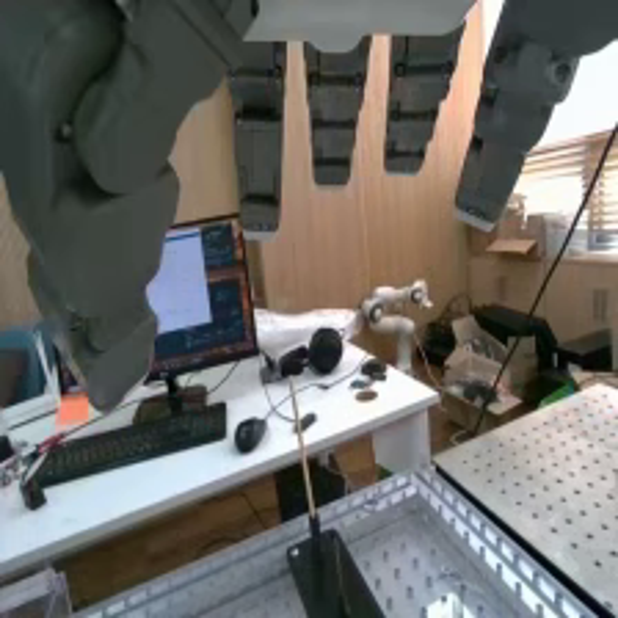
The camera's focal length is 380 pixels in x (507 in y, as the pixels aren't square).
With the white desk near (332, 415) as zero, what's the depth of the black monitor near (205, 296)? 0.158 m
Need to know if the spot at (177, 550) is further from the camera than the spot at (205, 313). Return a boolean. True
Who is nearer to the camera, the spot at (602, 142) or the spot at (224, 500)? The spot at (224, 500)
